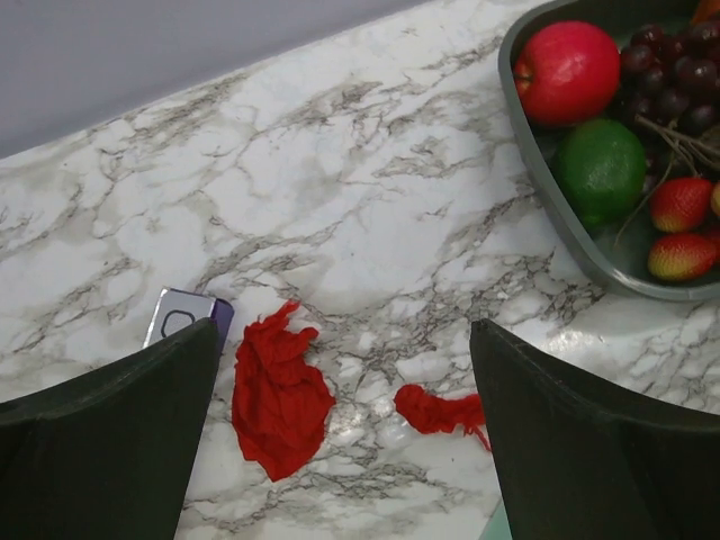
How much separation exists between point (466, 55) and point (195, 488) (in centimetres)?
44.3

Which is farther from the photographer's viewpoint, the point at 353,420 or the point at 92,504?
the point at 353,420

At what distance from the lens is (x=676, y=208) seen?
29.7cm

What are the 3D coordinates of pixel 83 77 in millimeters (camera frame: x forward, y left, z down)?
(414, 265, -189)

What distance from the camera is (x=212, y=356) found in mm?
143

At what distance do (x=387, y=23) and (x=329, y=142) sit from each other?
0.148m

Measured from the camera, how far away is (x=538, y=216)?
360mm

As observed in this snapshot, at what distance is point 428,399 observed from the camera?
12.05 inches

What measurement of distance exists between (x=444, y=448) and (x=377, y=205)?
202 millimetres

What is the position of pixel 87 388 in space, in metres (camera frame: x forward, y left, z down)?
(0.088, 0.056, 0.023)

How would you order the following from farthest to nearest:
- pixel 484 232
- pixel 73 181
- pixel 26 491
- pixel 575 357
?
pixel 73 181, pixel 484 232, pixel 575 357, pixel 26 491

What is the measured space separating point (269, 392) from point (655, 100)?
35.4cm

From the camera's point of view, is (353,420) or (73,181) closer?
(353,420)

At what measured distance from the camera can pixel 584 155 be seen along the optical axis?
30.3 cm

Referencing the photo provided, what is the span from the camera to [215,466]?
0.333 m

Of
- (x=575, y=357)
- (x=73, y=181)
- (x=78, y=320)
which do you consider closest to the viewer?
(x=575, y=357)

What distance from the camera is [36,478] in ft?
0.213

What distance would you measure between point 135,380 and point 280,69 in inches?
16.61

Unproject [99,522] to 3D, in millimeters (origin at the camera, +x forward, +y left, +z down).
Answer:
(82, 49, 46)

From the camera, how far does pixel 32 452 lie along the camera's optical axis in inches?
2.51

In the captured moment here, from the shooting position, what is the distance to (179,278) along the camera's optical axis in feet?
1.267

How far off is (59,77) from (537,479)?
0.503 metres
